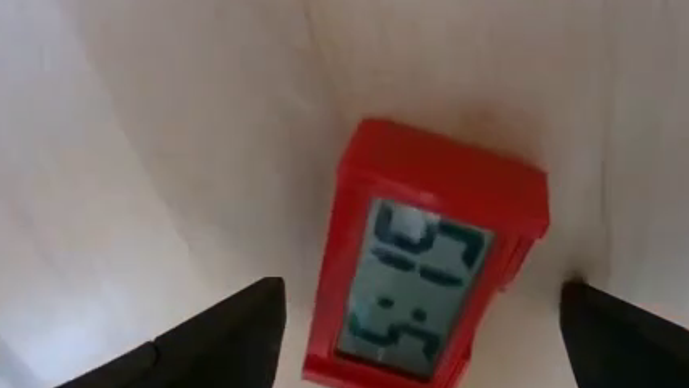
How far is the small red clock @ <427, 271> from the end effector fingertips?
15 mm
